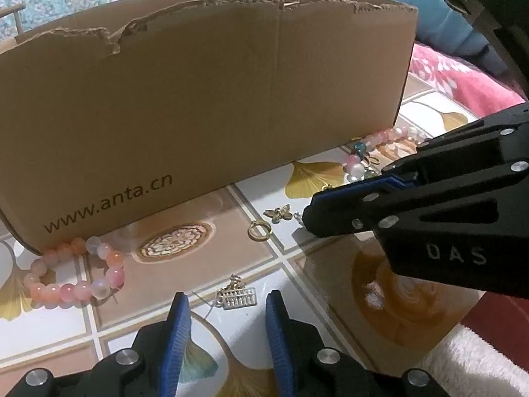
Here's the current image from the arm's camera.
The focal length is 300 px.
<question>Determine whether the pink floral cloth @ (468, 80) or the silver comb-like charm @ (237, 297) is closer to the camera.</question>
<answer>The silver comb-like charm, it seems.</answer>
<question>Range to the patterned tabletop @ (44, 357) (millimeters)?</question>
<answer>It's roughly 114 millimeters from the lens.</answer>
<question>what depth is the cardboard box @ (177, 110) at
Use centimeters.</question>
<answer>13.6 centimeters, roughly.</answer>
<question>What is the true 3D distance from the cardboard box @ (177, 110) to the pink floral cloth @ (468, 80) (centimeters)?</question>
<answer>approx 42.8 centimeters</answer>
